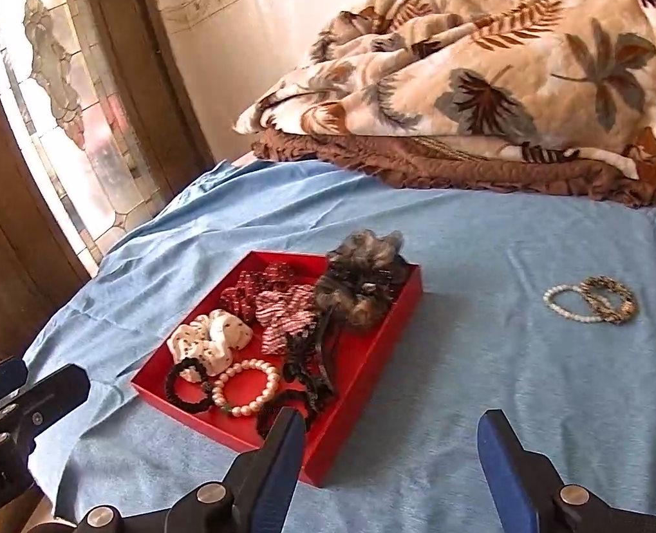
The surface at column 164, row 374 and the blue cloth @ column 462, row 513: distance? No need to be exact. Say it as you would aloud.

Thirty-four centimetres.

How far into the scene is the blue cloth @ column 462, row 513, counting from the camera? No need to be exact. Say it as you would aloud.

Twenty-one centimetres.

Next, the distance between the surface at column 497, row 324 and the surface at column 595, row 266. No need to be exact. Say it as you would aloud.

Fourteen centimetres.

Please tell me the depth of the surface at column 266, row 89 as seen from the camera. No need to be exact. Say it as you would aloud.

One hundred sixteen centimetres.

